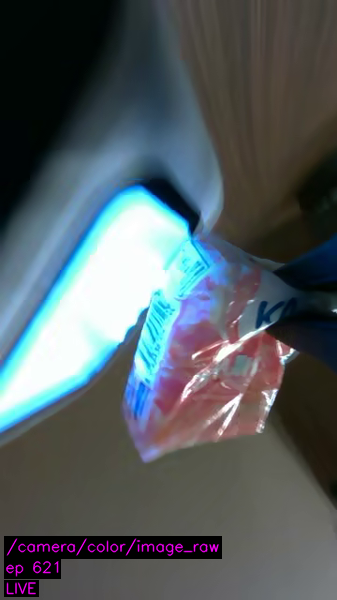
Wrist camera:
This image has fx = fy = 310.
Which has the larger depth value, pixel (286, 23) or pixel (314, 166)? pixel (314, 166)
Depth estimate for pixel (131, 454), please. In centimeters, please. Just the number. 29.8
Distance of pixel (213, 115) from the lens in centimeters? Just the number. 17.3
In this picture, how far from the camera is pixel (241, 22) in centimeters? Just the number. 12.4
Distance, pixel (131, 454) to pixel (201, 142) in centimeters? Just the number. 27.9
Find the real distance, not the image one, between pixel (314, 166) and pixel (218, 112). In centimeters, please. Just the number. 31.1
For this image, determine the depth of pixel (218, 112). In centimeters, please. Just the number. 17.4
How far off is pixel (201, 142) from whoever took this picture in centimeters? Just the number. 19.4
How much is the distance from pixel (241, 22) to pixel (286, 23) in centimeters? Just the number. 3.3
